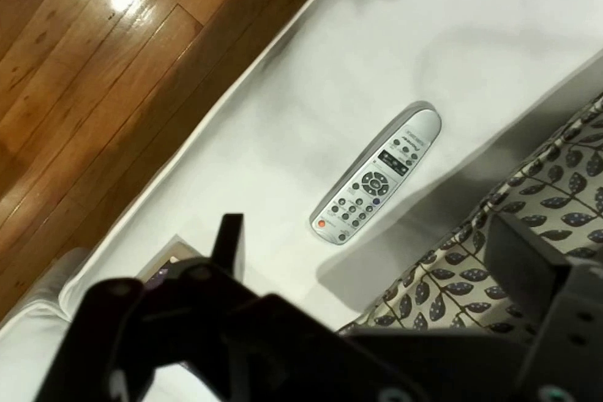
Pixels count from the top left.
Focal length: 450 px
How long does the remote measure from end to end, in millimeters?
About 170 mm.

Planning a pinch grasp on the remote: how wide is it, in millimeters?
About 49 mm.

Is the patterned pillow nearer to the camera than the remote, or the other way round?
The patterned pillow.

